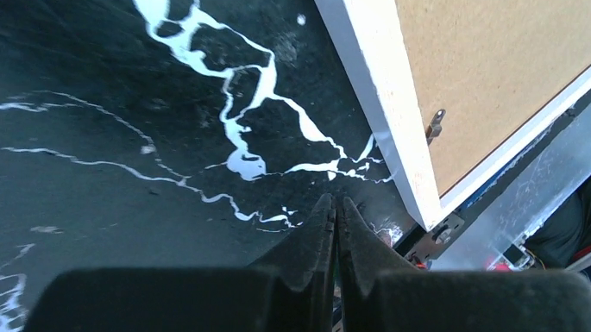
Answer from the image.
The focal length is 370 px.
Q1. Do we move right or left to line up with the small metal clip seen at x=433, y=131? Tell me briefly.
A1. The small metal clip seen at x=433, y=131? right.

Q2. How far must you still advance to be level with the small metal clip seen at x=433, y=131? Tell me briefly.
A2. Approximately 5.1 centimeters.

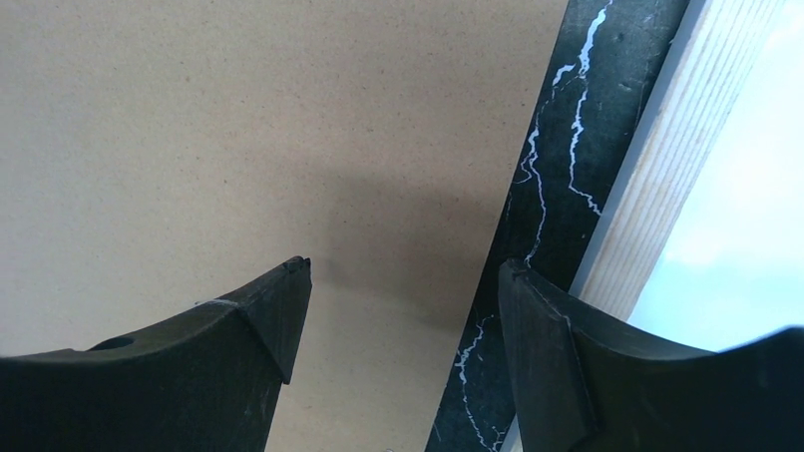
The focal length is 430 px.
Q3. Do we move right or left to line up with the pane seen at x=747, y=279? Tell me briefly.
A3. The pane seen at x=747, y=279? right.

